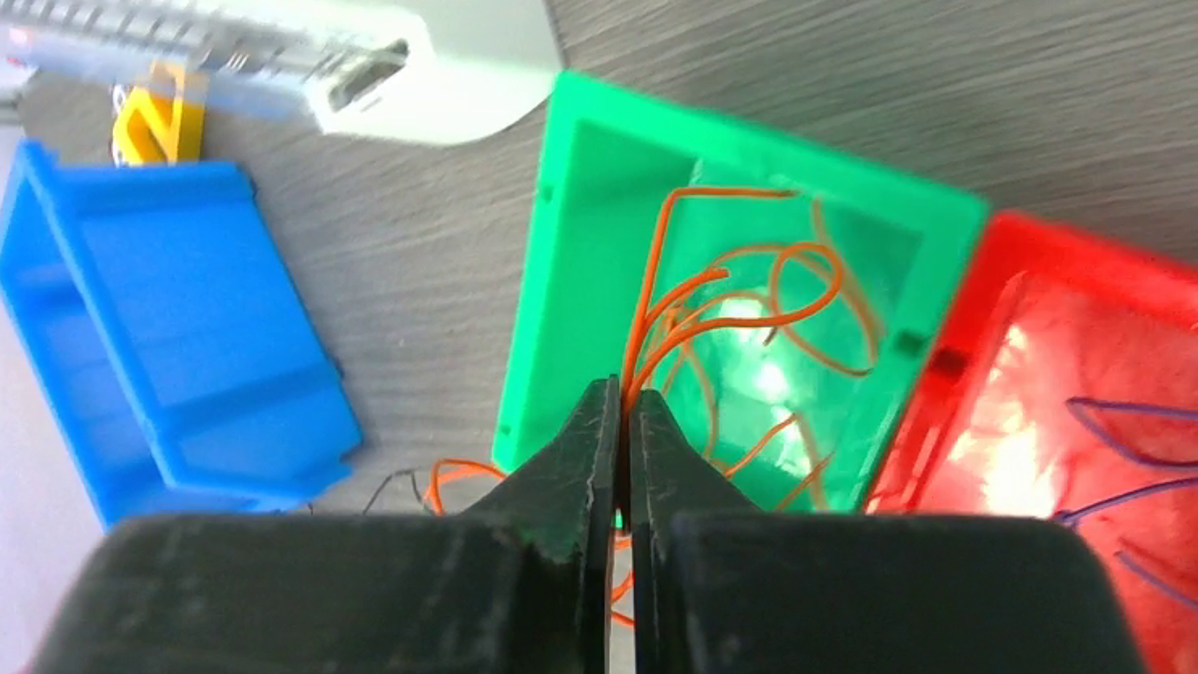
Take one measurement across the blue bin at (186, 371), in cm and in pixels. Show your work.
Actual span ≈ 17.6 cm
Edges: (39, 378), (284, 270)
Apparent span = √((284 - 39)² + (378 - 270)²) = 268 px
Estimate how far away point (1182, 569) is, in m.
0.205
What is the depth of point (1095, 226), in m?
0.200
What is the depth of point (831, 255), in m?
0.244
